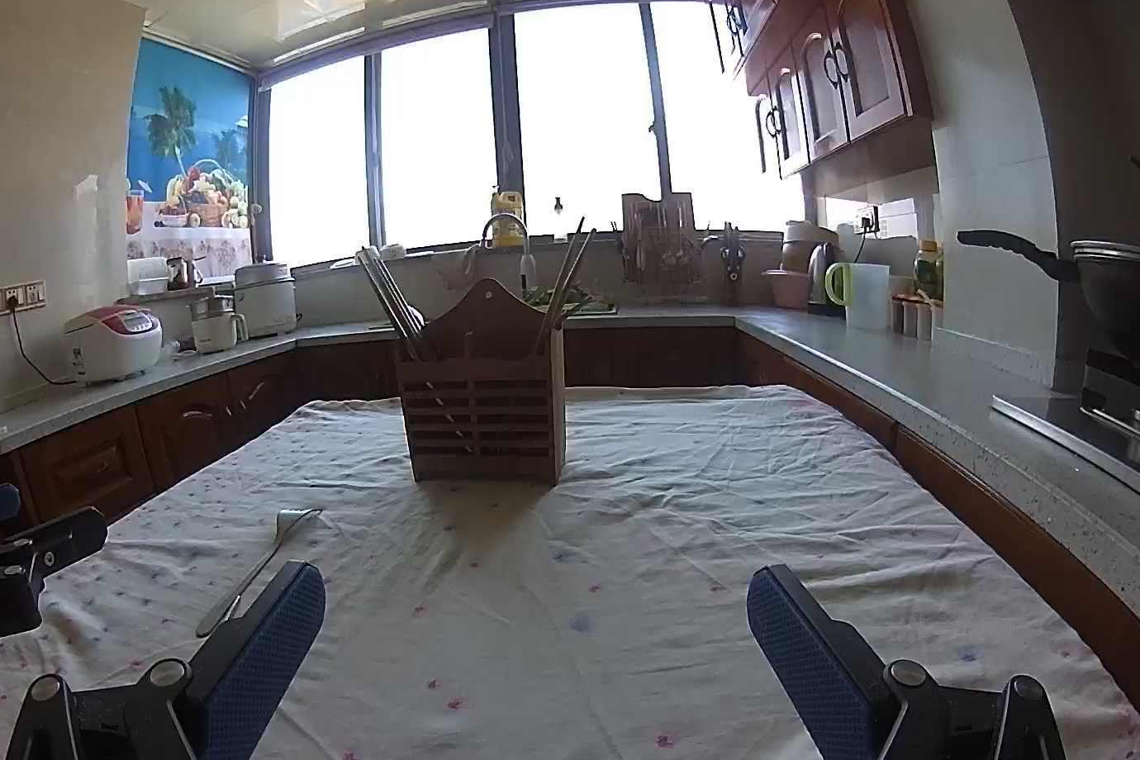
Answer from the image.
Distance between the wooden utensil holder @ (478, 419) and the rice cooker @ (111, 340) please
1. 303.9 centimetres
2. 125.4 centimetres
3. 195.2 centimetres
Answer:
2.
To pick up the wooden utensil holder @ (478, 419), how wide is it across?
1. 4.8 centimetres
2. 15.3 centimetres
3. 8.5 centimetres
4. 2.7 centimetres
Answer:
2.
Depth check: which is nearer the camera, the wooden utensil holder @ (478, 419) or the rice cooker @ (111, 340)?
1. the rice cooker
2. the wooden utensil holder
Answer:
2.
